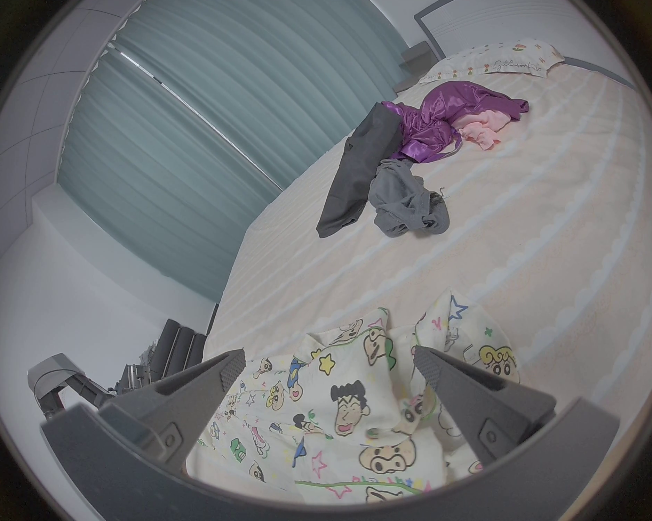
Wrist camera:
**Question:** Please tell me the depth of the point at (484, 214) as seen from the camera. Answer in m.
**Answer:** 0.182

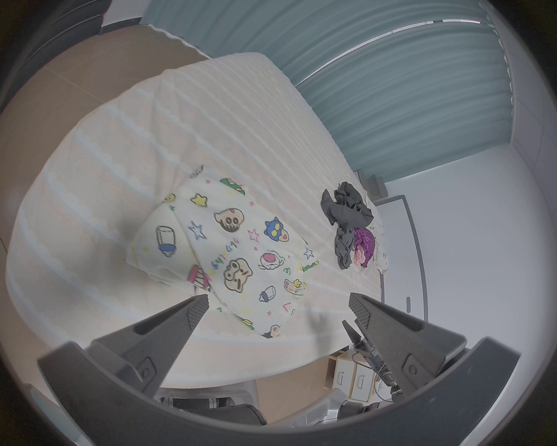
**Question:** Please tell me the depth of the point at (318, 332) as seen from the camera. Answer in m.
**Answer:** 0.380

